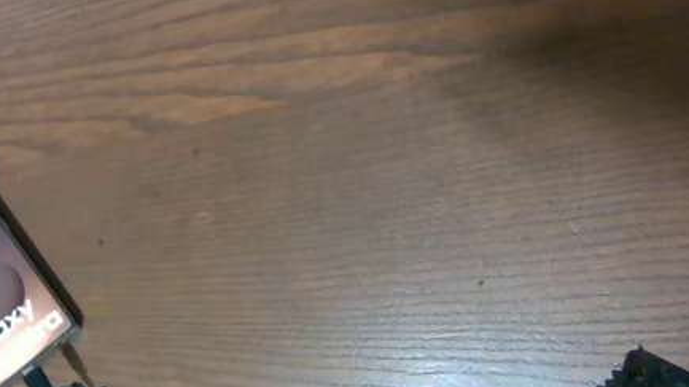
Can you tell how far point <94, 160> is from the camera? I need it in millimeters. 324 mm
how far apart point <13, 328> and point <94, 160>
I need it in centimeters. 12.4 cm
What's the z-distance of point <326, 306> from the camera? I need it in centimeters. 25.9 cm
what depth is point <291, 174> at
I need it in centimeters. 27.0 cm
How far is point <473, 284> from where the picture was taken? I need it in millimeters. 232 mm
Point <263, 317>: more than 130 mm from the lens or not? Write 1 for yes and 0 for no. 1
